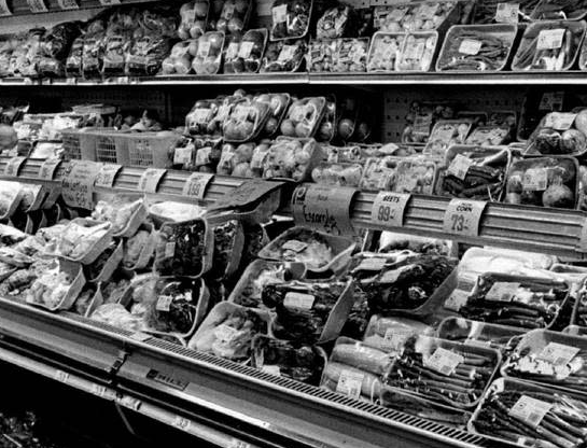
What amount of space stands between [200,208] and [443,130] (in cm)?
106

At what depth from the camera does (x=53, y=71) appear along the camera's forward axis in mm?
5173

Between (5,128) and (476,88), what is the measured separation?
71.4 inches

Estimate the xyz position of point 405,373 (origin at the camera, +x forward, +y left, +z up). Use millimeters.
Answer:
(2740, -284, -376)

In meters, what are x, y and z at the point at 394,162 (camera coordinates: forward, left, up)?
(3.37, -0.32, 0.20)

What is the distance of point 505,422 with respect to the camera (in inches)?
95.8

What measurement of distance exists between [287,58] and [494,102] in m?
0.80

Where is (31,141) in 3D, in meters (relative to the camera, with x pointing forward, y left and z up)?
(5.04, 1.21, 0.39)

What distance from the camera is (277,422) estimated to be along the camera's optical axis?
2.80 m

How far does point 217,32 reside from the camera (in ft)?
14.4

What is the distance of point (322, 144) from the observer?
3786 mm

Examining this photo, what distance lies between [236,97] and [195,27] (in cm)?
47

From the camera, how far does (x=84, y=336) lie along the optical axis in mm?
3606

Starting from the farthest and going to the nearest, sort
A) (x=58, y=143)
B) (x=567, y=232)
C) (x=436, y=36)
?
(x=58, y=143) > (x=436, y=36) > (x=567, y=232)

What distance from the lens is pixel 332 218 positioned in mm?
3264

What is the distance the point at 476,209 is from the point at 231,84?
69.5 inches

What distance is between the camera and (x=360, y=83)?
364 cm

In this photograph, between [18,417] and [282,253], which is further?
[18,417]

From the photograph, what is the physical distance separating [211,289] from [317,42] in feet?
3.24

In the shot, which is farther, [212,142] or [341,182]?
[212,142]

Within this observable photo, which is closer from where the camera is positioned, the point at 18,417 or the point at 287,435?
the point at 287,435

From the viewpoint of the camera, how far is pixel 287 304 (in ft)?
10.4

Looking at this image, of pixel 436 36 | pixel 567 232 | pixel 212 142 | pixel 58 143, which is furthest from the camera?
pixel 58 143
